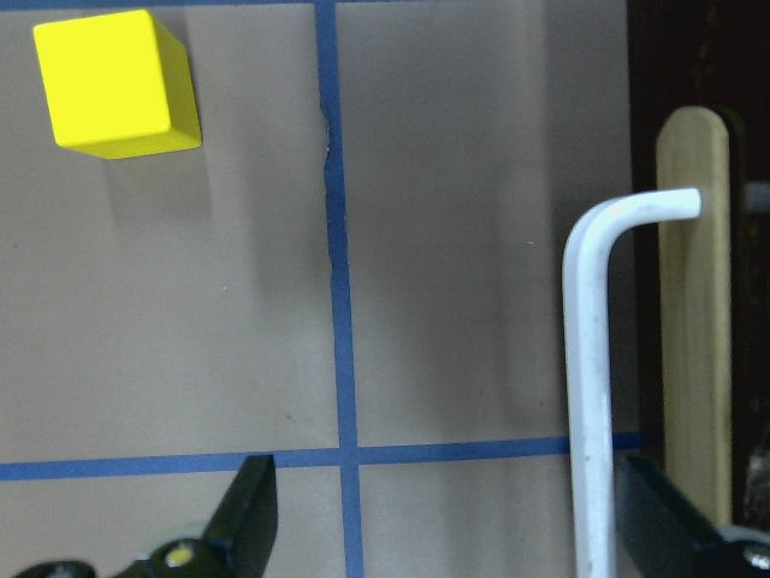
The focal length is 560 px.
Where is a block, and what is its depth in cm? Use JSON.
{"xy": [113, 69], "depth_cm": 23.0}
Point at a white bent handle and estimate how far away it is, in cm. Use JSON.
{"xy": [599, 228], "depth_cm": 14.0}
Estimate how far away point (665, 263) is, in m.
0.173
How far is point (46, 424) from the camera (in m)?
0.296
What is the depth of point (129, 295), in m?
0.290
